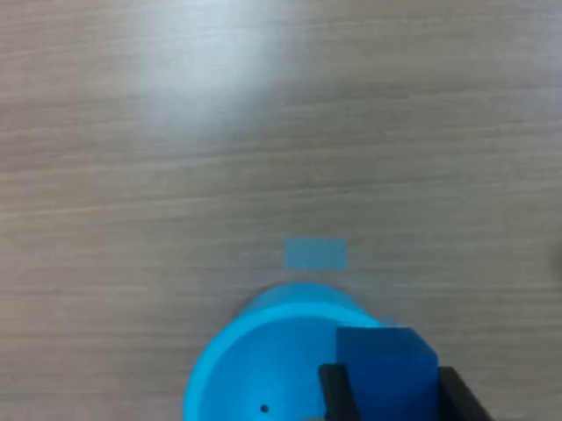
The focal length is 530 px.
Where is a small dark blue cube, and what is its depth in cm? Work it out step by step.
Location: (384, 368)
Edges: (348, 374), (438, 374)
Size in the image = 438 − 348 = 90 px
Real size ≈ 2.5 cm
Depth = focal length × real size / size in the image = 530 × 2.5 / 90 = 14.7 cm
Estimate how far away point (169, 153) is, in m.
0.283
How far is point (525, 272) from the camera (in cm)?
28.4
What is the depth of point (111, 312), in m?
0.292
